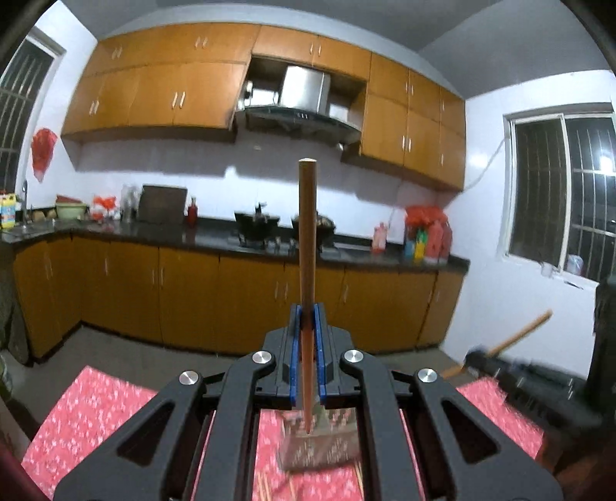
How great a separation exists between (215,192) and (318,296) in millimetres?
1128

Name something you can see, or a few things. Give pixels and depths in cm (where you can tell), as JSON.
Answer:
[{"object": "wooden handle", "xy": [308, 231]}, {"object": "utensil holder", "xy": [320, 443], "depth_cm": 24.9}, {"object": "red flowered tablecloth", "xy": [96, 416]}]

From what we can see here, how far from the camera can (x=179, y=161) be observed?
1632 millimetres

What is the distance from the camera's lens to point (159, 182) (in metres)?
1.620

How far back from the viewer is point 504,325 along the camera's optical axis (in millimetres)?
1278

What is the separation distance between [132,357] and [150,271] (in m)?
0.602

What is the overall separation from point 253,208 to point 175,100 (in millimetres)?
1049

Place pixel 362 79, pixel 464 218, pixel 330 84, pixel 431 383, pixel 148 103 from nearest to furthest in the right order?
1. pixel 431 383
2. pixel 148 103
3. pixel 362 79
4. pixel 330 84
5. pixel 464 218

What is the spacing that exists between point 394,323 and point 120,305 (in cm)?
197.1

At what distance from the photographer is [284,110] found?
1.314m

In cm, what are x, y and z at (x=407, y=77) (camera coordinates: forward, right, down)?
(151.7, 86.2, -149.3)

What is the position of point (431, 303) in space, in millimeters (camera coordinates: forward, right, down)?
(1713, 1008, 432)

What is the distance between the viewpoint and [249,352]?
1.447 metres

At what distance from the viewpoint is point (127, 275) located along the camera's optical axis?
1.167 m

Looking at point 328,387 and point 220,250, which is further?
point 220,250

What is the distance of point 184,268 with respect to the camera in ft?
4.102

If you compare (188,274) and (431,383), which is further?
(188,274)

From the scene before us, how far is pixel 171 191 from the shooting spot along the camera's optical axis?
1622 millimetres
